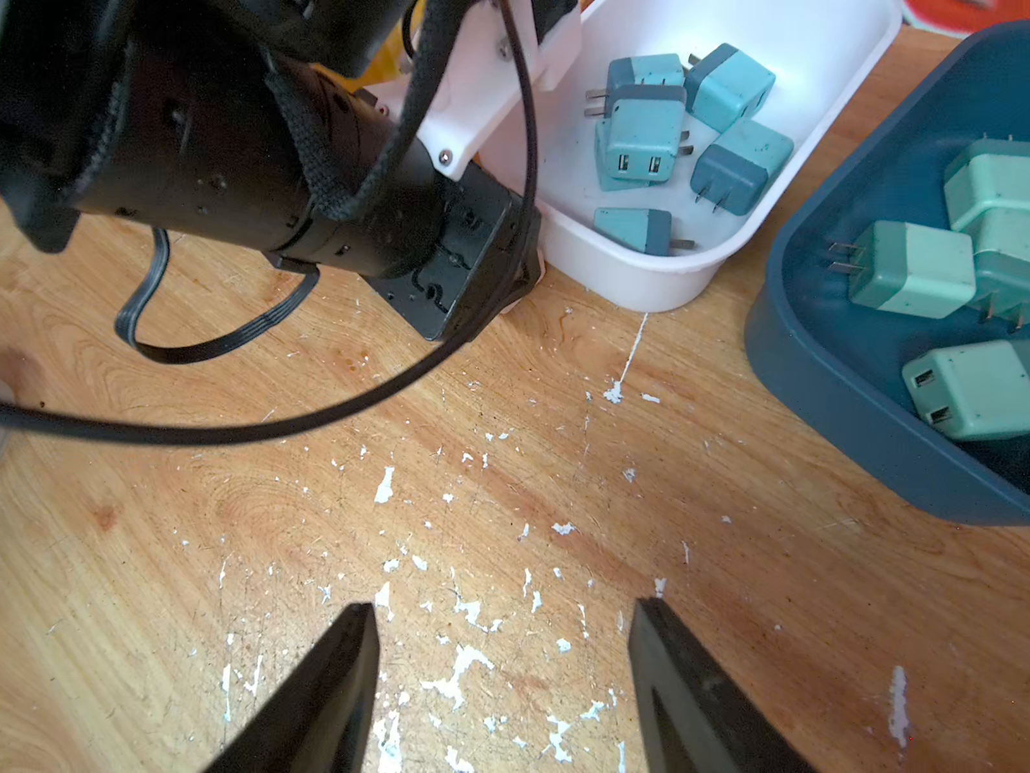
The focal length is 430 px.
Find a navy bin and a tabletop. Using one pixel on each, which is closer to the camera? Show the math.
Navy bin: pixel (835, 414), depth ≈ 19.8 cm
Tabletop: pixel (501, 435), depth ≈ 25.2 cm
Comparison: 19.8 < 25.2
Closer: navy bin
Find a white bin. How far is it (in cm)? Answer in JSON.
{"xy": [634, 287], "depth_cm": 23.4}
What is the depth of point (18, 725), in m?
0.224
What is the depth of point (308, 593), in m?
0.232
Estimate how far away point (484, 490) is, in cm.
24.1
